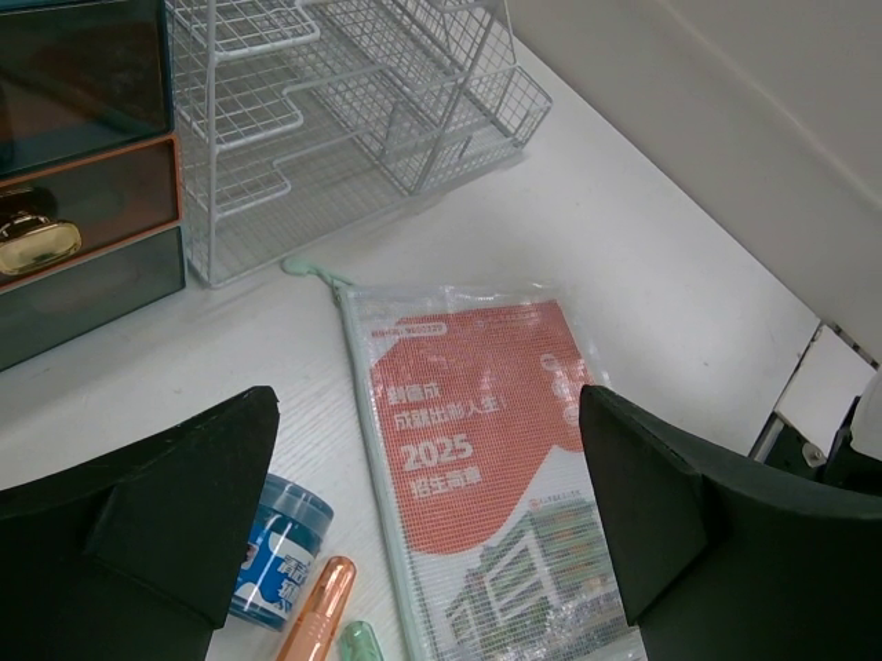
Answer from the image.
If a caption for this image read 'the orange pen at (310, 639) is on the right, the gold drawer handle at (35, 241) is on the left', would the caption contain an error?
no

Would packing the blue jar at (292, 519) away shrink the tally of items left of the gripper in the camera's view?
yes

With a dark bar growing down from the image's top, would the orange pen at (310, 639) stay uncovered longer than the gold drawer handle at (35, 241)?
yes

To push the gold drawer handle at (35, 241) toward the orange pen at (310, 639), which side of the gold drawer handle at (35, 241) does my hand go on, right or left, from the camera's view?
left

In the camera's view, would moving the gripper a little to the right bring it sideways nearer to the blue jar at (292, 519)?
no

